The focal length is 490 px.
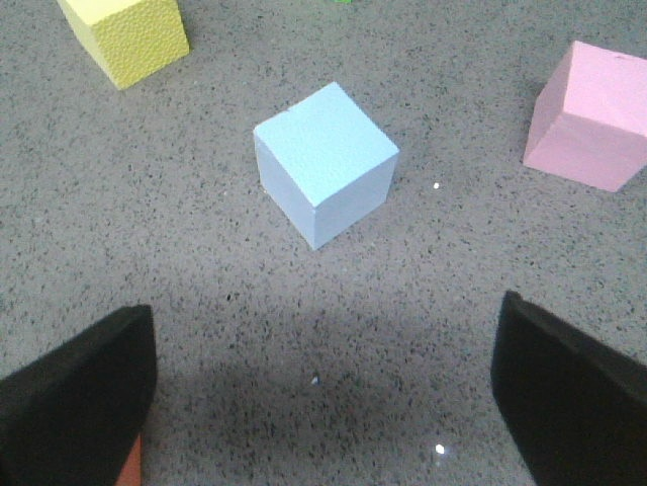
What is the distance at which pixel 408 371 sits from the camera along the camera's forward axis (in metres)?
0.28

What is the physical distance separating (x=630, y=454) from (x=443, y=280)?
0.783 feet

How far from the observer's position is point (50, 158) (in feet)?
1.09

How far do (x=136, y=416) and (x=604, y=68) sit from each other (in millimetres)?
321

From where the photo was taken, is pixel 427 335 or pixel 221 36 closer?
pixel 427 335

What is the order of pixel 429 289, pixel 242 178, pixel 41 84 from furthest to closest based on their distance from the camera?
1. pixel 41 84
2. pixel 242 178
3. pixel 429 289

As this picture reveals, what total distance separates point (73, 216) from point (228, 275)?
0.11 metres

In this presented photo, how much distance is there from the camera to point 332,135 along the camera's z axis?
27.5 cm

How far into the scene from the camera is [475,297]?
0.986 feet

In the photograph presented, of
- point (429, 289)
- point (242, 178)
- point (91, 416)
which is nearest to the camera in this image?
point (91, 416)

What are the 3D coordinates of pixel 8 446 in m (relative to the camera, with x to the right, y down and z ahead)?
(-0.038, 0.027, 0.061)

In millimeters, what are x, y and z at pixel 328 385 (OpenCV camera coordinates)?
(2, 91, 276)

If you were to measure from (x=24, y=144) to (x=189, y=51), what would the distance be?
132mm

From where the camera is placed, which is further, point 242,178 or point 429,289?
point 242,178

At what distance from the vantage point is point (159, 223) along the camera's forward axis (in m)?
0.32

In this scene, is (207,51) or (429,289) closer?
(429,289)

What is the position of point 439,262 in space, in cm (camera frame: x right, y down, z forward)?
(7.2, 2.6, 31.0)

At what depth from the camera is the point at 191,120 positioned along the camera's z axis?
350 millimetres

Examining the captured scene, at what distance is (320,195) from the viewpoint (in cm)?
25.8

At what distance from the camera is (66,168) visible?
1.083 ft

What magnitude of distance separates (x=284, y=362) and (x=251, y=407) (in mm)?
29

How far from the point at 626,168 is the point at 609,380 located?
0.29m

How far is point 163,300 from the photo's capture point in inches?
11.56
